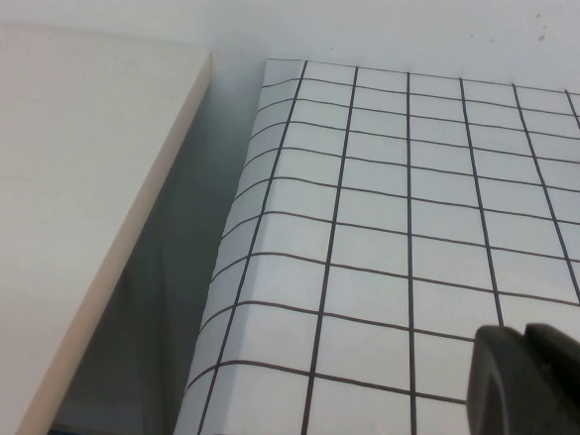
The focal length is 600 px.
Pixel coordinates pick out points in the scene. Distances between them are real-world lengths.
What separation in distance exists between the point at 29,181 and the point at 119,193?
65mm

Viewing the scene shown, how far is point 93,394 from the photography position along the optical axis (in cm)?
85.0

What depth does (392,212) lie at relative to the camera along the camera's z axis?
17.10 inches

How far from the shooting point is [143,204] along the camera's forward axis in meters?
0.43

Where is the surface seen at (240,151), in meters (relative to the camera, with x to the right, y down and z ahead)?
(-0.057, -0.077, 0.689)

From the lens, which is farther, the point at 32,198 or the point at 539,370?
the point at 32,198

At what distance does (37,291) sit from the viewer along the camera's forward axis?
34.4cm

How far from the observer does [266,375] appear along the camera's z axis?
1.065 feet

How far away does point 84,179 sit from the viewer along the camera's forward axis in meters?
0.43

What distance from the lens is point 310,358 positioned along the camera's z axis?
33.5 centimetres

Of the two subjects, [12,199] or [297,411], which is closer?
[297,411]

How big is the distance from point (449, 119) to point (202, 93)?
235 millimetres

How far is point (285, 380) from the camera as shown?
0.32m

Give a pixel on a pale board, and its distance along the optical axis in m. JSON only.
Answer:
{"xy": [59, 211], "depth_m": 0.399}

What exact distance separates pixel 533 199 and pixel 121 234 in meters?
0.30

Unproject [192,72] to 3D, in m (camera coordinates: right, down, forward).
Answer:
(-0.091, -0.136, 0.561)

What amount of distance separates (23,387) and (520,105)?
0.48m

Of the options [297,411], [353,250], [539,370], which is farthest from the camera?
[353,250]
